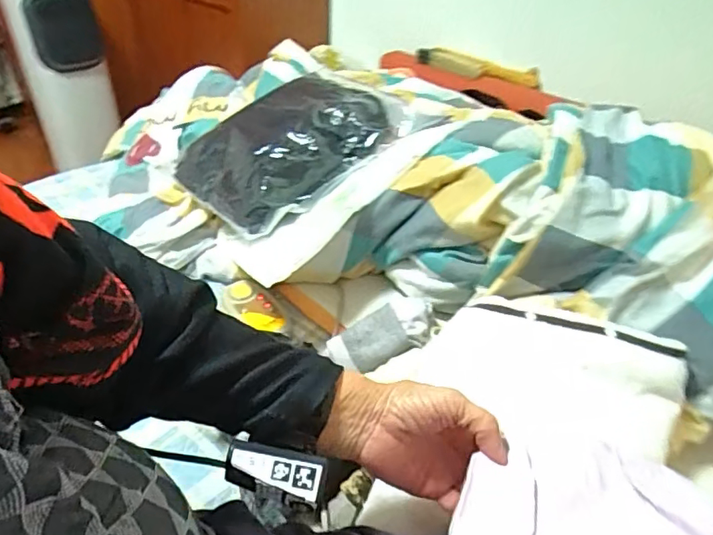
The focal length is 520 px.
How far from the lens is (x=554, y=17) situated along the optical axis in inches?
46.44

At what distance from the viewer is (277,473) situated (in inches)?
14.01

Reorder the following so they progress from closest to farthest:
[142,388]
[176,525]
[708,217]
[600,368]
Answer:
[176,525], [142,388], [600,368], [708,217]

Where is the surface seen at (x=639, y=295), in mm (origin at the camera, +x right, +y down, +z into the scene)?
(307, 30, 567)

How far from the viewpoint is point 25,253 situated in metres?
0.206

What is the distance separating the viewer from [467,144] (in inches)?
28.09

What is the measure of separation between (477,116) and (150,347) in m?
0.637

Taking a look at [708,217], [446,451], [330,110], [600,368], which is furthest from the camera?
[330,110]

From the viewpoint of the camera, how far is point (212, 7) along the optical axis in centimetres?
168.0

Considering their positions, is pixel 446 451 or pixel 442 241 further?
pixel 442 241

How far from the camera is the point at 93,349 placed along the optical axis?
238 mm

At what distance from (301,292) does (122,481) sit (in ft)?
1.856

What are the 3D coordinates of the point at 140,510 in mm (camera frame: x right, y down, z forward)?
(-92, 104, 223)

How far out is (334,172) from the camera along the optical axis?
31.25 inches

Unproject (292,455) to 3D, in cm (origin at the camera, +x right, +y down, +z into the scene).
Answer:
(-4.5, 13.1, 36.5)

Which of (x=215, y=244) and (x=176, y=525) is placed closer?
(x=176, y=525)

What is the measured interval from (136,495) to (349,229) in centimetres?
51.8

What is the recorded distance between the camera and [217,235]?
85.4 centimetres

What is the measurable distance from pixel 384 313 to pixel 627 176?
337mm

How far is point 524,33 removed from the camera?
4.081 ft

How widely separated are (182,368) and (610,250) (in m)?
0.469

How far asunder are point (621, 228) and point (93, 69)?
1830mm

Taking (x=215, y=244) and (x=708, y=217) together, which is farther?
(x=215, y=244)
